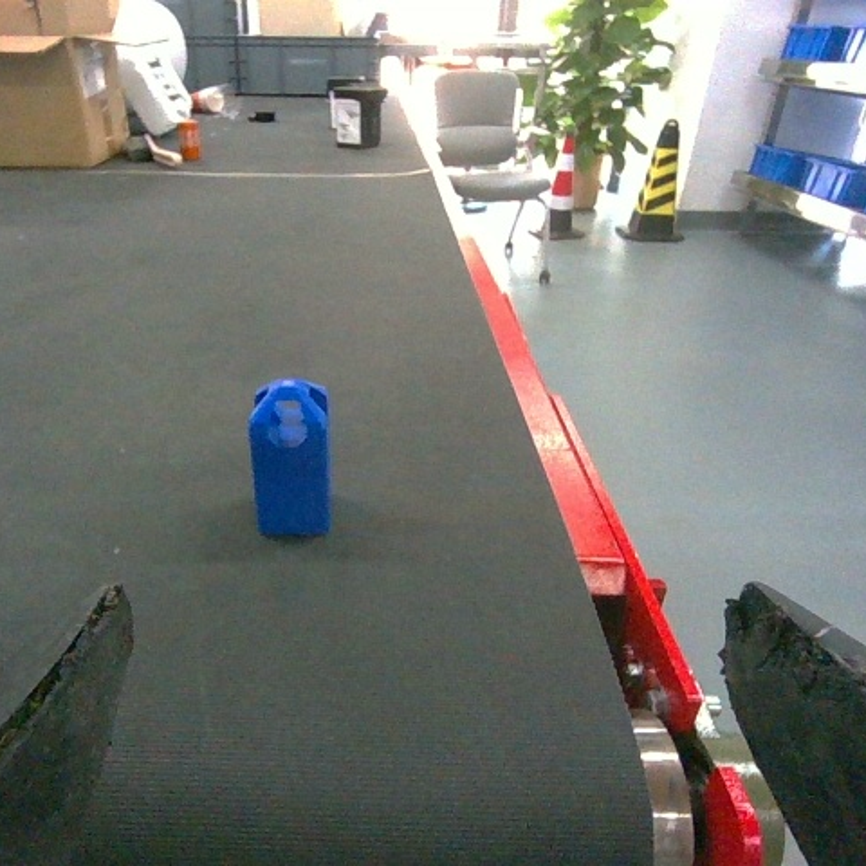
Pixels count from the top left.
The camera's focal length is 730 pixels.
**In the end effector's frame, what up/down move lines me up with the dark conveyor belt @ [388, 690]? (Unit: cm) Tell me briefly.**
Move 21.6 cm down.

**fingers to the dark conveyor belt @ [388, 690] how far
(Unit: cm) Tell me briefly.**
Estimated at 27.9 cm.

